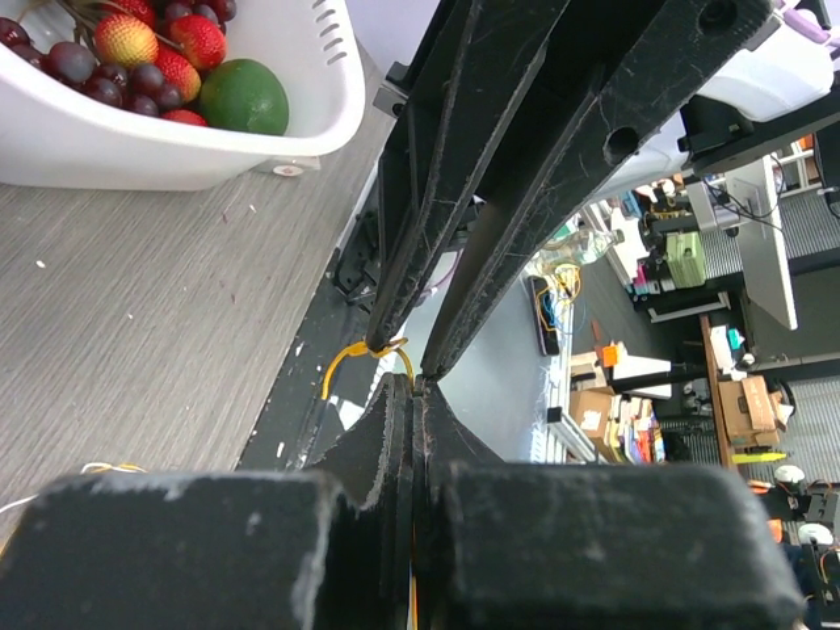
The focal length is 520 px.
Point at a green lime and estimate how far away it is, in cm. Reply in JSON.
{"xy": [243, 97], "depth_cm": 37.2}
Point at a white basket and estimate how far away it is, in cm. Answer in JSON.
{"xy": [62, 138], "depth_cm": 25.4}
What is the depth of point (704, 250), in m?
4.275
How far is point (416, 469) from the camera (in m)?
0.079
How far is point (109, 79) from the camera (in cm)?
31.4
